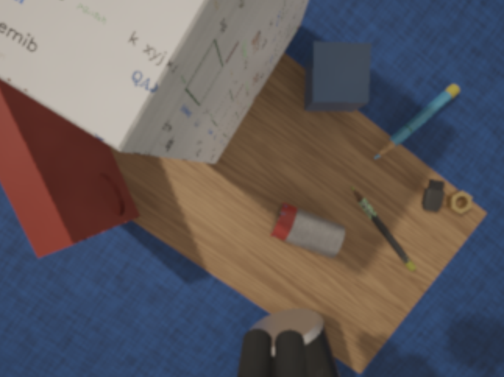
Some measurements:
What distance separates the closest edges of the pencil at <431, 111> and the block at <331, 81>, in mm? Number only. 42
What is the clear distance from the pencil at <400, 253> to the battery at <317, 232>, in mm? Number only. 27
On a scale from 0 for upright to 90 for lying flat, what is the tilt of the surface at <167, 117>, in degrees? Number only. 0
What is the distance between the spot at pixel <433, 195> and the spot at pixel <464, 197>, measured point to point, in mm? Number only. 32
